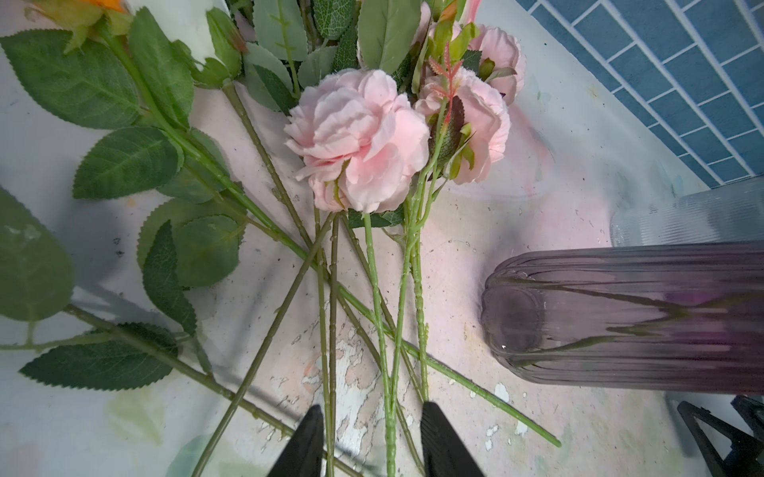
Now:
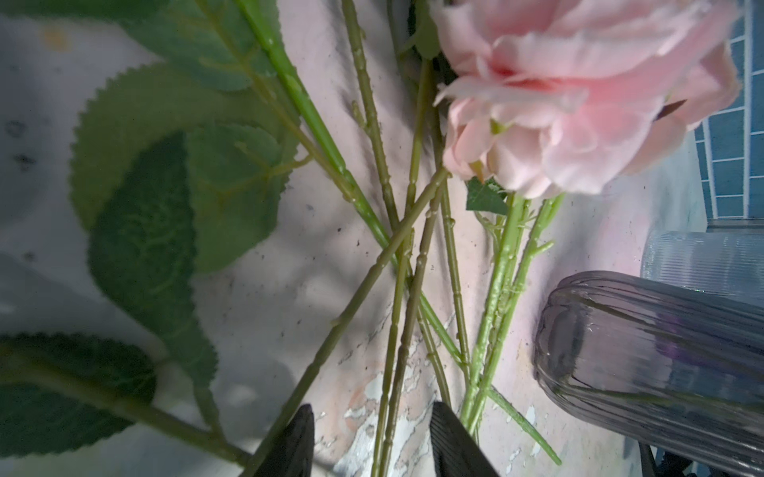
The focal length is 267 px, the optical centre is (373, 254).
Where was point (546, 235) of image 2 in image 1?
[465, 237]
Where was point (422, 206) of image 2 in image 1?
[323, 233]
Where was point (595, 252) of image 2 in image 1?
[536, 241]
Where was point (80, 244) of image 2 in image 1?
[142, 285]
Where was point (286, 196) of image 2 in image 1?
[242, 247]
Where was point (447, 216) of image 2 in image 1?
[353, 237]
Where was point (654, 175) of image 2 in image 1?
[593, 166]
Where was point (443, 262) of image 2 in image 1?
[364, 269]
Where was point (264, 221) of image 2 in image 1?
[230, 261]
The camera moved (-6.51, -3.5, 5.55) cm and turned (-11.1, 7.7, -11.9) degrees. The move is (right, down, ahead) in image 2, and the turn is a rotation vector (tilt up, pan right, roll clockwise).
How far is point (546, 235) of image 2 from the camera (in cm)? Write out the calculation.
Match in image 1: (465, 237)
Lens distortion: small
Corrected for the turn = (465, 237) rotated by (11.1, -7.7, 11.9) degrees = (435, 201)
Parallax in x = 435 - 546 = -111 px
Pixels from centre = 435 - 373 = 62 px
Depth = (focal length * move right - pixels from centre * move ahead) / parallax = (267 * (-6.51) - 62 * 5.55) / (-111) = (-1738.17 - 344.1) / (-111) = -2082.27 / (-111) = 18.8 cm
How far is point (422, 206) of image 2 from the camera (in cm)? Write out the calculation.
Match in image 1: (323, 233)
Lens distortion: small
Corrected for the turn = (323, 233) rotated by (11.1, -7.7, 11.9) degrees = (294, 163)
Parallax in x = 294 - 422 = -128 px
Pixels from centre = 294 - 373 = -79 px
Depth = (focal length * move right - pixels from centre * move ahead) / parallax = (267 * (-6.51) - (-79) * 5.55) / (-128) = (-1738.17 - (-438.45)) / (-128) = -1299.72 / (-128) = 10.2 cm
